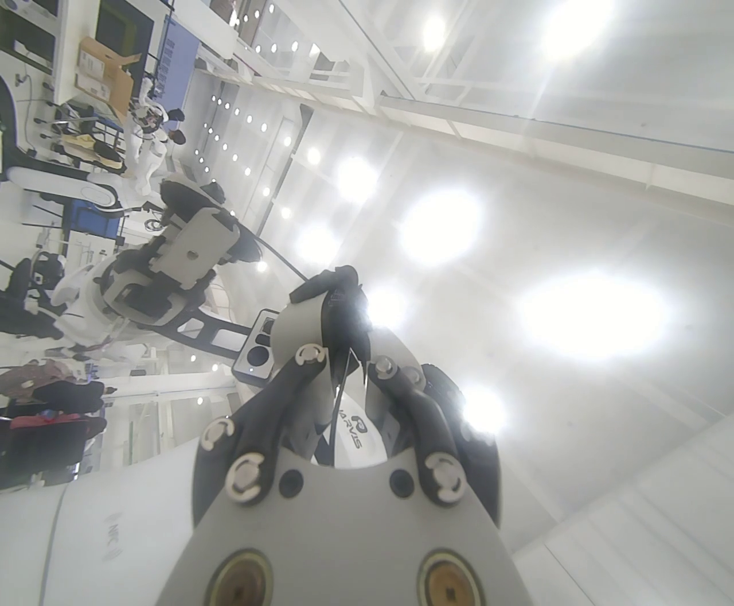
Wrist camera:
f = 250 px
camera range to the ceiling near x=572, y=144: 3.151 metres.
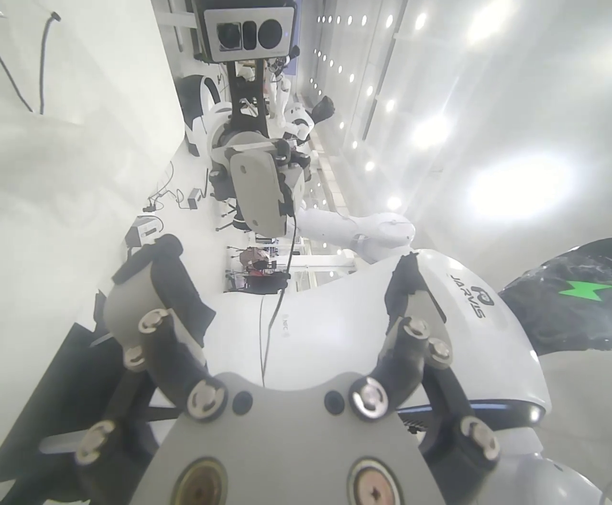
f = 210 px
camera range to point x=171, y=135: 0.514 metres.
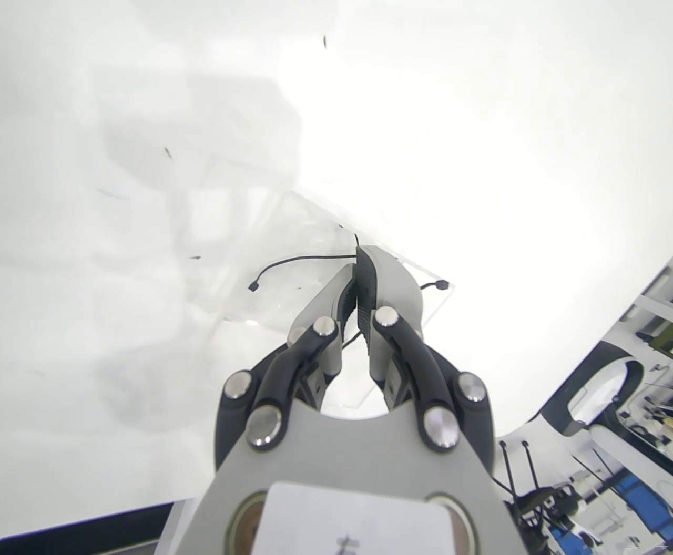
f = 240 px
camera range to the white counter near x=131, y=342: 0.124 metres.
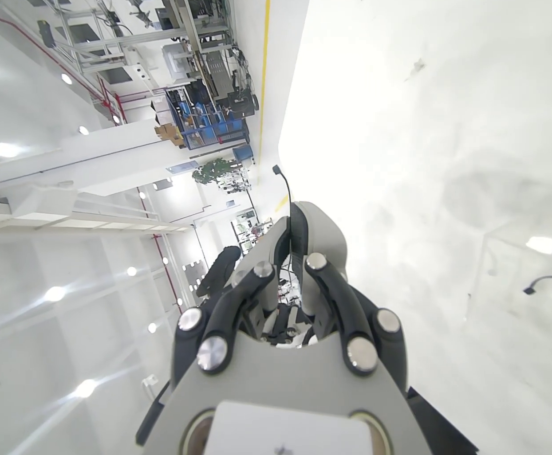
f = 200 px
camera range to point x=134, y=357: 4.544 metres.
